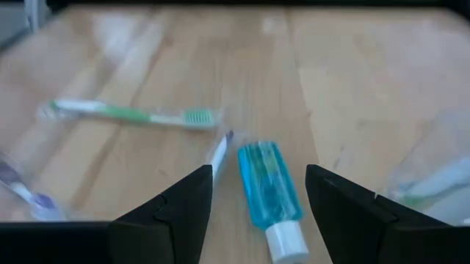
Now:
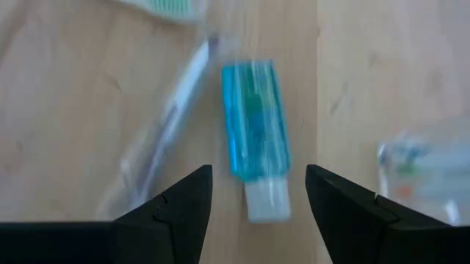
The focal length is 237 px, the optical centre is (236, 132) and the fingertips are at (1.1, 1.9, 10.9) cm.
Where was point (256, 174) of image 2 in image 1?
[272, 221]
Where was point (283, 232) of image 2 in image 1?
out of view
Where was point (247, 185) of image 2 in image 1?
[267, 232]
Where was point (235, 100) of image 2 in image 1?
[249, 168]
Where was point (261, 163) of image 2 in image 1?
[275, 211]
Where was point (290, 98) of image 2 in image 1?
[296, 169]
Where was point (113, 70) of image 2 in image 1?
[163, 165]
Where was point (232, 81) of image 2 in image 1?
[246, 156]
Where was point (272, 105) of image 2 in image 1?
[277, 167]
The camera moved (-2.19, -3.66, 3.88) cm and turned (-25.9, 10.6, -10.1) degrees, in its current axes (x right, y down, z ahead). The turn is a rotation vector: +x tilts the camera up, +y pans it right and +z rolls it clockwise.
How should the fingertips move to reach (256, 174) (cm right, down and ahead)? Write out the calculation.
In image 1: (272, 221)
Lens distortion: small
Without the rotation = (272, 221) rotated by (25.9, -10.6, 10.1) degrees = (221, 111)
Disparity in y = 111 - 174 = -63 px
Pixels from centre = 111 - 132 = -21 px
Depth = (focal length · move down - pixels from centre · move ahead) / disparity = (237 · (-3.66) - (-21) · 3.88) / (-63) = (-867.42 - (-81.48)) / (-63) = -785.94 / (-63) = 12.5 cm
Right of the camera = (x - centre x) · depth / focal length = (256 - 236) · 12.5 / 237 = 1.1 cm
Down from the camera = (y - centre y) · depth / focal length = (174 - 132) · 12.5 / 237 = 2.2 cm
Offset = (right, down, depth) - fingertips = (1.1, 2.2, 12.5) - (1.1, 1.9, 10.9) = (0.0, 0.3, 1.6) cm
Would closing now pinch that exact spot? maybe
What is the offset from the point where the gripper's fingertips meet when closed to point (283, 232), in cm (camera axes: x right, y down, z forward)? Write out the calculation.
In image 1: out of view, so can't triangulate
Estimated depth ≈ 13.4 cm
Right of the camera = (x - centre x) · depth / focal length = (283 - 236) · 13.4 / 237 = 2.7 cm
Down from the camera = (y - centre y) · depth / focal length = (232 - 132) · 13.4 / 237 = 5.7 cm
Offset = (right, down, depth) - fingertips = (2.7, 5.7, 13.4) - (1.1, 1.9, 10.9) = (1.6, 3.8, 2.5) cm
Would closing now pinch that exact spot? no
